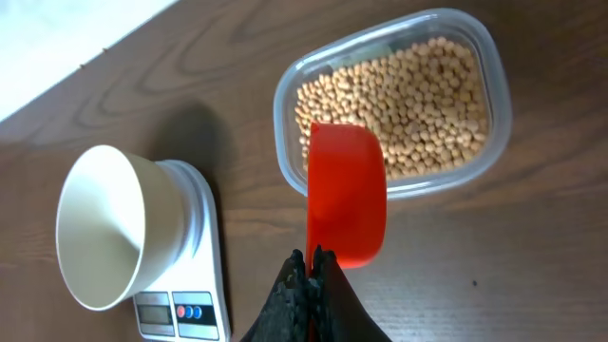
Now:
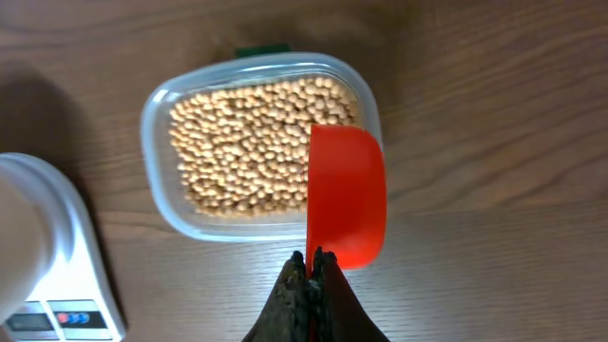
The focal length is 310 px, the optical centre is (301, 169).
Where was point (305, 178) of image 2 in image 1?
[421, 136]
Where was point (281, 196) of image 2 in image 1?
[396, 159]
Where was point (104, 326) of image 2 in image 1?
[214, 323]
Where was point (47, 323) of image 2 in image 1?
[168, 317]
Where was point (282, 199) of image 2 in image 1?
[397, 162]
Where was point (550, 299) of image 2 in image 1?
out of view
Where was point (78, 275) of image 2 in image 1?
[200, 265]
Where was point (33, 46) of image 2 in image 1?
[200, 82]
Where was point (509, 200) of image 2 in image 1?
out of view
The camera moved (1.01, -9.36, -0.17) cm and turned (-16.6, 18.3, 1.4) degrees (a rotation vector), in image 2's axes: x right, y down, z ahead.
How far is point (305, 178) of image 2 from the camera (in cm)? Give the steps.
Match in image 1: (421, 136)
Lens distortion: small
Corrected for the turn = (421, 136) rotated by (16.6, -18.3, -1.4) degrees = (319, 43)
Disparity in y = 43 - 178 = -135 px
Pixels from centre = 43 - 169 = -126 px
Depth = (focal length · move down - pixels from centre · move ahead) / disparity = (310 · (-9.36) - (-126) · (-0.17)) / (-135) = (-2901.6 - 21.42) / (-135) = -2923.02 / (-135) = 21.7 cm
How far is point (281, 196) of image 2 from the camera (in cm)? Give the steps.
Match in image 1: (396, 159)
Lens distortion: small
Corrected for the turn = (396, 159) rotated by (16.6, -18.3, -1.4) degrees = (294, 66)
Disparity in y = 66 - 196 = -130 px
Pixels from centre = 66 - 169 = -103 px
Depth = (focal length · move down - pixels from centre · move ahead) / disparity = (310 · (-9.36) - (-103) · (-0.17)) / (-130) = (-2901.6 - 17.51) / (-130) = -2919.11 / (-130) = 22.5 cm
